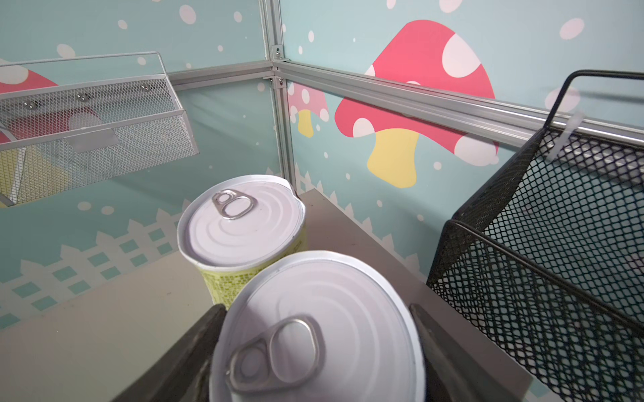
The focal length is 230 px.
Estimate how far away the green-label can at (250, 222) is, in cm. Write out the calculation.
Actual size ≈ 7.0 cm
Edge pixels: (196, 267), (292, 188)
Size in the image = √((292 - 196)² + (267 - 188)²) = 124 px
Depth = focal length · actual size / size in the image = 230 · 7.0 / 124 = 13.0 cm
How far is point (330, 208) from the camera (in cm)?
23.2
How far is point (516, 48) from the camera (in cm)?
22.7
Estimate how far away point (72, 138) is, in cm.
29.9
